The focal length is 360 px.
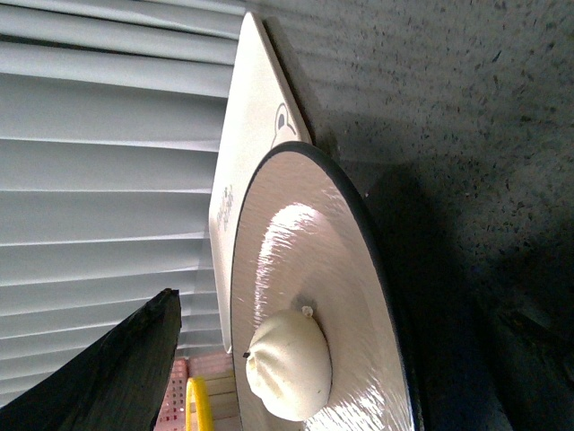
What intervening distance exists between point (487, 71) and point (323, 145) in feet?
0.434

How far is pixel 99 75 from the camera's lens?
1.616 ft

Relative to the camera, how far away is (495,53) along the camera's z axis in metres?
0.121

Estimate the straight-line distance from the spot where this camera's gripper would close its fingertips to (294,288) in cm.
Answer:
13.8

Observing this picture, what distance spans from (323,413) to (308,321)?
0.059 m

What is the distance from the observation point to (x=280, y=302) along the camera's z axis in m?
0.256

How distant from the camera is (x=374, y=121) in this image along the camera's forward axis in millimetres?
189

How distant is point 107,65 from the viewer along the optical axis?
486 millimetres

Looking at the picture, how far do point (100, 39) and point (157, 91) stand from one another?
12.0cm

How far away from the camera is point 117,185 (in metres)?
0.648

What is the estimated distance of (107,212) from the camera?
0.736m

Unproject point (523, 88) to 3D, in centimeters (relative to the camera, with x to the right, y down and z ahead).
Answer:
(7.5, -4.2, 11.2)

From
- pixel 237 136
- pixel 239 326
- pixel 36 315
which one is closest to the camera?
pixel 239 326

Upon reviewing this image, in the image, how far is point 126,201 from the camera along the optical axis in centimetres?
74.5

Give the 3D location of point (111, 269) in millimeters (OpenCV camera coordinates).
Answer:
(-422, 120, 853)

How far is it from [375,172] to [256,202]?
0.271 feet

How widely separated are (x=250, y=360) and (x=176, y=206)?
2.104 ft

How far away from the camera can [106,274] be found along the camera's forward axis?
0.853 m

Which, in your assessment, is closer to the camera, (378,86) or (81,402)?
(81,402)

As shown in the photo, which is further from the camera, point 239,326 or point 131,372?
point 239,326

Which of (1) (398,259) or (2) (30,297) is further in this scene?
(2) (30,297)

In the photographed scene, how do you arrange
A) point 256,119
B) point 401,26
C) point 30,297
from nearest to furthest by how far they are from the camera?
point 401,26 → point 256,119 → point 30,297

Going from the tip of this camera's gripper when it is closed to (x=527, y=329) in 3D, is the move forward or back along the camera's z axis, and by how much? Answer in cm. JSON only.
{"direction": "back", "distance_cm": 2.0}

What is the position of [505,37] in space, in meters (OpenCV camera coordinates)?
(0.072, -0.061, 0.117)

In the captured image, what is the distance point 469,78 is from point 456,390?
0.391ft

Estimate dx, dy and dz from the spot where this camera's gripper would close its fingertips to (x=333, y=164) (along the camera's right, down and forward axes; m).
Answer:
(0.009, -0.043, 0.035)

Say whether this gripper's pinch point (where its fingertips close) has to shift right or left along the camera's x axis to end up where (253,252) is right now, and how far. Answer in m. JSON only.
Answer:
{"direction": "left", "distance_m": 0.033}
